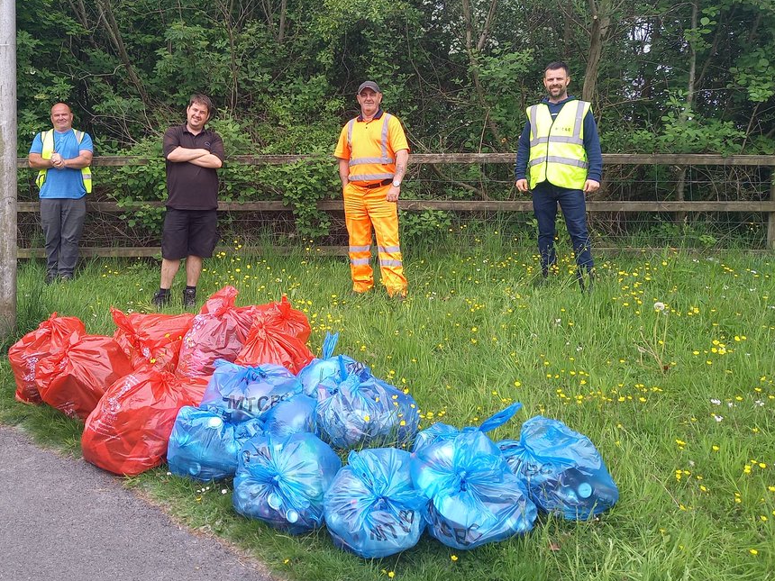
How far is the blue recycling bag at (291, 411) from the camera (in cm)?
327.3
